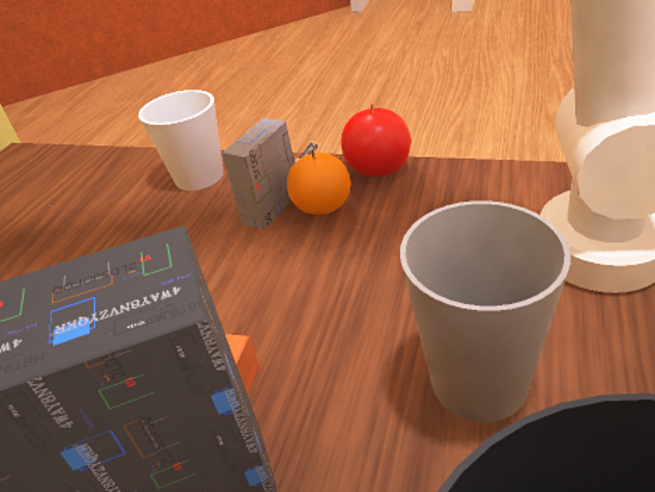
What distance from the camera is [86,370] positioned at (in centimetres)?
21.8

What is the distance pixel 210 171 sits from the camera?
0.608m

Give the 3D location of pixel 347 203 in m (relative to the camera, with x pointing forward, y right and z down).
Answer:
(0.557, 0.020, -0.041)

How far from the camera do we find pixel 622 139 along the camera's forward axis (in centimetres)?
34.6

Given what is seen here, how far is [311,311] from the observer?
45.3 centimetres

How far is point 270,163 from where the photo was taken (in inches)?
20.80

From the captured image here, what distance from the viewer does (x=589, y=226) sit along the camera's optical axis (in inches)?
16.25

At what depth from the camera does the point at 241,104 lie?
242.8cm

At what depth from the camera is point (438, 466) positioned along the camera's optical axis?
342 mm

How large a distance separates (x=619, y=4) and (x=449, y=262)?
17.8 cm

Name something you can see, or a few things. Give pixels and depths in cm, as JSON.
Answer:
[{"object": "cup", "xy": [483, 271], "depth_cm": 36.8}]

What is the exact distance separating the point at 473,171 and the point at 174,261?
1.284ft

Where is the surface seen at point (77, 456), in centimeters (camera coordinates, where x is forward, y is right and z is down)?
(24.2, -10.0, 8.4)
